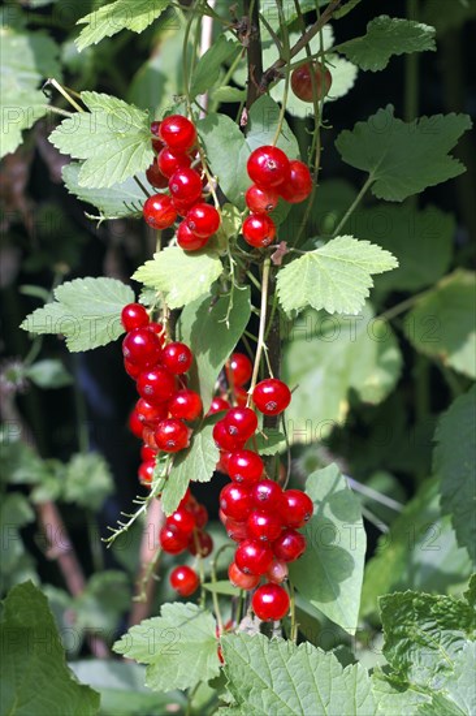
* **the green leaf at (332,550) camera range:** 398 mm
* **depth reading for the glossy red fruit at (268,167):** 364 mm
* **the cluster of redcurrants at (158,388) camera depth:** 379 mm
